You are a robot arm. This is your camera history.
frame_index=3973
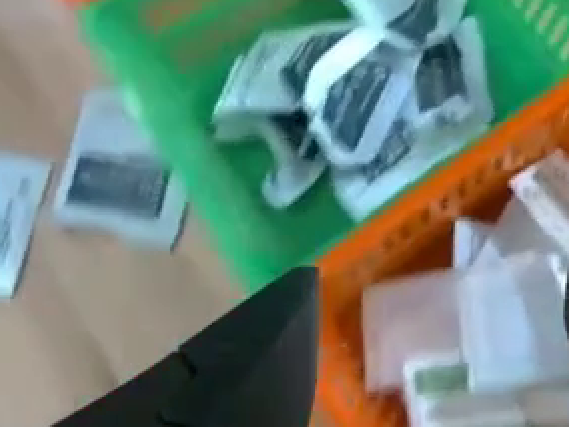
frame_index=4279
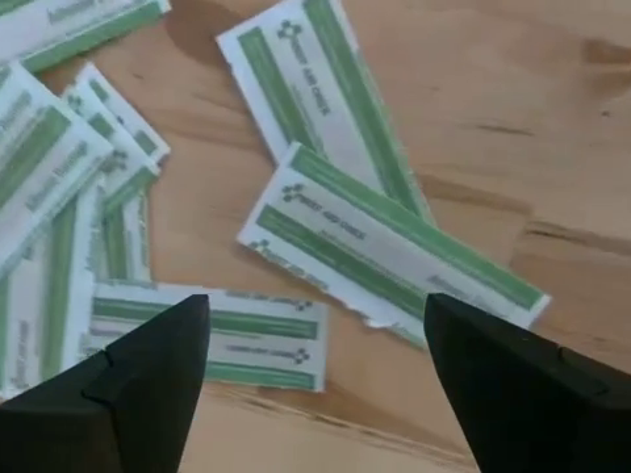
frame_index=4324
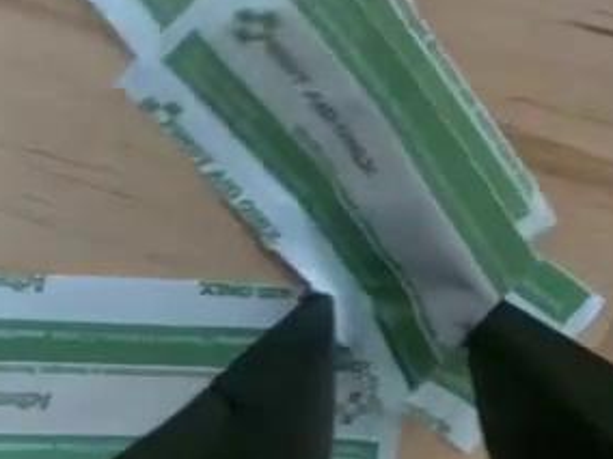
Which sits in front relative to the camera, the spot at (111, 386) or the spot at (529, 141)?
The spot at (529, 141) is closer to the camera.
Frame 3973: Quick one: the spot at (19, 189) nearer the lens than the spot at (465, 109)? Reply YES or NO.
NO
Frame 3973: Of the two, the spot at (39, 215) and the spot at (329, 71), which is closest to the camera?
I'd say the spot at (329, 71).
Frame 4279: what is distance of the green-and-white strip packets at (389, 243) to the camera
5.2 in from the camera.
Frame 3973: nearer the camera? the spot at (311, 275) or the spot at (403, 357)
Closer: the spot at (311, 275)
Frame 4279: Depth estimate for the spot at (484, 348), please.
3.3 in.
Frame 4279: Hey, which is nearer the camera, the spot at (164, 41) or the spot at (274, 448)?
The spot at (164, 41).
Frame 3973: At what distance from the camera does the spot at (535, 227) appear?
Approximately 8.2 in.
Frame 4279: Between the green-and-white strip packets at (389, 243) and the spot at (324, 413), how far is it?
2.5 in or so.
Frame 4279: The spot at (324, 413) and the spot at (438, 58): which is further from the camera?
I think the spot at (324, 413).
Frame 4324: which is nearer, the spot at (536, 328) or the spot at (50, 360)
I'd say the spot at (536, 328).
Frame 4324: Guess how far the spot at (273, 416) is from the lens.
Its depth is about 2.7 in.
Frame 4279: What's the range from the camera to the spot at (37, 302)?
Close to 5.6 in.
